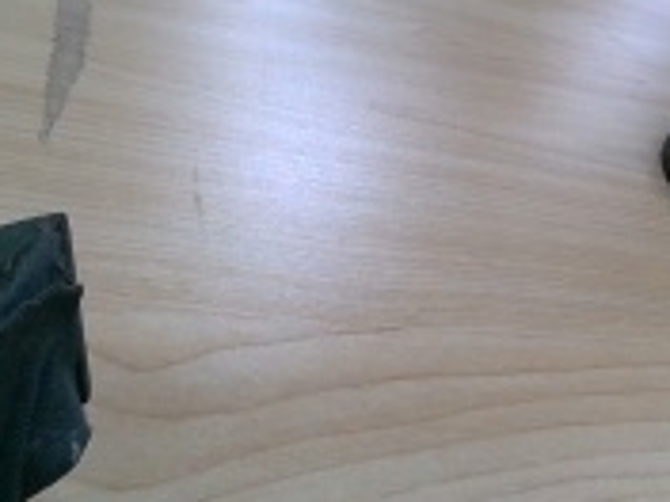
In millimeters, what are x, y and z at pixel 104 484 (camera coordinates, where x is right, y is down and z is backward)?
(-37, 38, -139)

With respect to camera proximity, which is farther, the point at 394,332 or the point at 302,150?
the point at 302,150

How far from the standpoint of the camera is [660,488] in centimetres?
17.3

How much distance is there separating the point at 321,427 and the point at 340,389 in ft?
0.035

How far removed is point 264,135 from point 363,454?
0.332ft

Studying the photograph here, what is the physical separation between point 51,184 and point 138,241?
2.5 centimetres

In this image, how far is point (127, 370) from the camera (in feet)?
0.516

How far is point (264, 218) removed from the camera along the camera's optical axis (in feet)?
0.658

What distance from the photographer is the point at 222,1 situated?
276mm

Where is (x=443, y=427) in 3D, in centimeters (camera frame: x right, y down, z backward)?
(2.2, 3.6, -16.9)

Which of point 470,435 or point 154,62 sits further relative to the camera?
point 154,62

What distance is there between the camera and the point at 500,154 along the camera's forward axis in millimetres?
259

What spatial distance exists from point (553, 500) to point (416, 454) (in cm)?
2.9

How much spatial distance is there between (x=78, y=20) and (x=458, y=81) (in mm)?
126

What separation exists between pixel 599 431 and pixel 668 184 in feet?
0.425

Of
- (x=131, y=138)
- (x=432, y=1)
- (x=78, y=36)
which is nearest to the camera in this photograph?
(x=131, y=138)

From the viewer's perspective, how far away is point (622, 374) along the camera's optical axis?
19.7cm

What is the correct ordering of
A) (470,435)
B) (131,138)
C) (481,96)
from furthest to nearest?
1. (481,96)
2. (131,138)
3. (470,435)

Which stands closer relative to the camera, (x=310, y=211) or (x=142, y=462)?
(x=142, y=462)

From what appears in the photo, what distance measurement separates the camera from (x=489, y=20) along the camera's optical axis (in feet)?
1.113

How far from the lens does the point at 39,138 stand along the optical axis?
198 mm

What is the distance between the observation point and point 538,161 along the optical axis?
26.3 centimetres

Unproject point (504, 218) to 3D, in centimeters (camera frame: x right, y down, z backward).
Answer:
(4.8, -0.9, -23.2)
